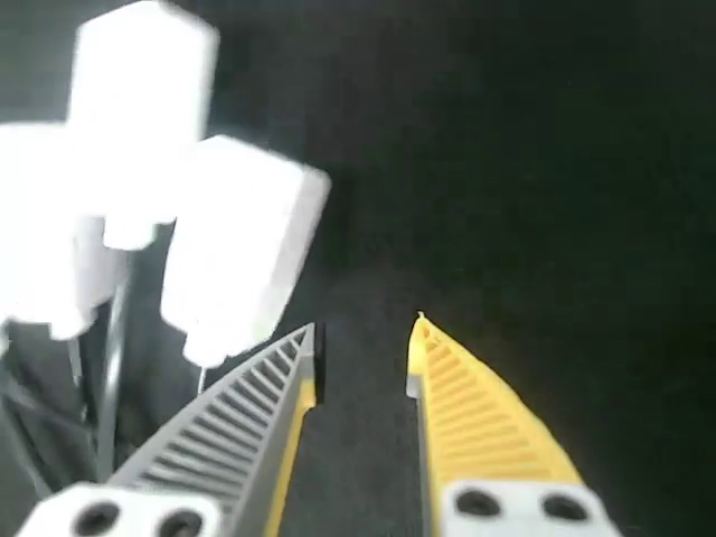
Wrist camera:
[request] Is point (620, 393) further away from the camera than point (247, 380)? True or false?
[reply] true
[request] What's the camera's distance to point (356, 38) (cm)? Number only.
[reply] 13.8
[request] Give me the range from the camera to point (681, 163). Answer in cm. Number only.
[reply] 12.6
[request] At what distance from the camera does point (38, 85) appear (cm)? Number only.
[reply] 15.7
